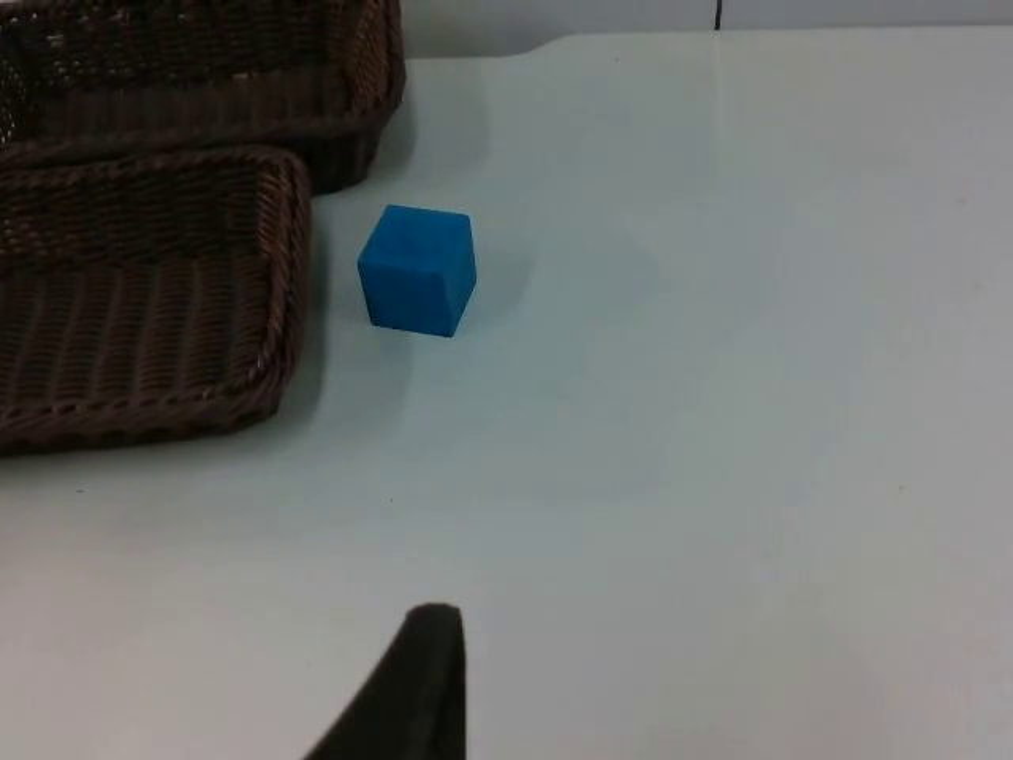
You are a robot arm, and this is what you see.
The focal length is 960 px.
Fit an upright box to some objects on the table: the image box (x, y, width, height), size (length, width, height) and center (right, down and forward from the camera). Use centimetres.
1. blue cube: [358, 206, 118, 131]; [5.1, 4.9, 4.9]; [-4.6, -5.7, 53.7] cm

